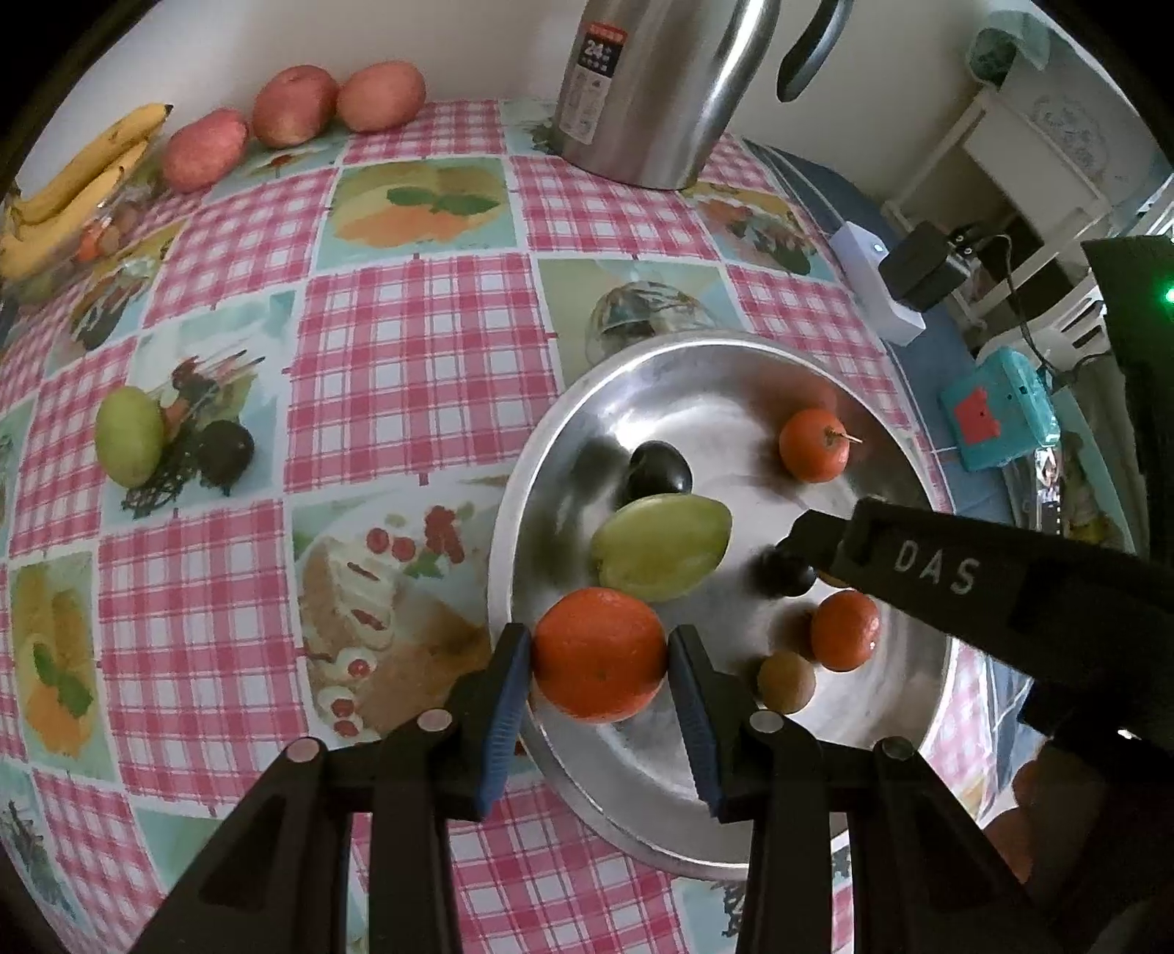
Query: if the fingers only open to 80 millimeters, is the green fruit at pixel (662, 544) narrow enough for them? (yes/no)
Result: yes
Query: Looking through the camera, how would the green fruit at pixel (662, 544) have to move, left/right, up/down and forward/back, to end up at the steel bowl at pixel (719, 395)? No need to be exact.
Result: 36 millimeters right, then 66 millimeters up, then 53 millimeters forward
